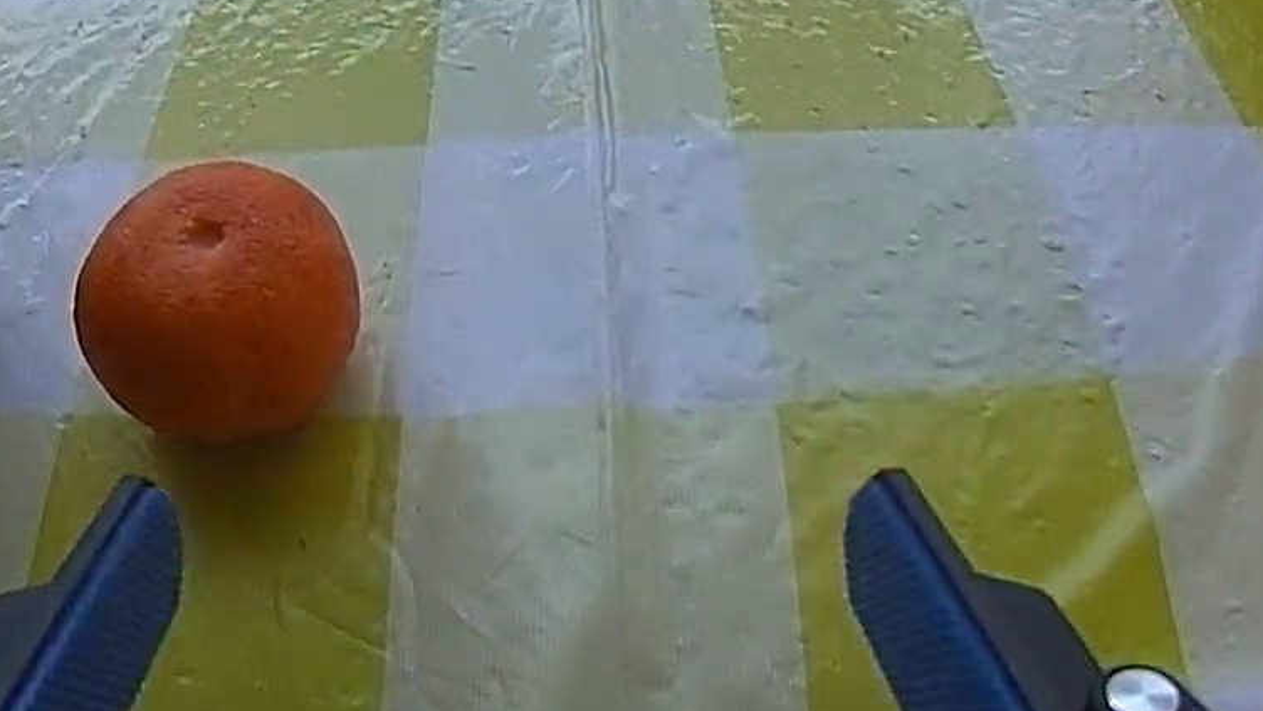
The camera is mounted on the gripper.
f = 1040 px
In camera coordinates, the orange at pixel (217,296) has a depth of 13.3 centimeters.
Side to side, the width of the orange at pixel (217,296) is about 3.9 centimeters.
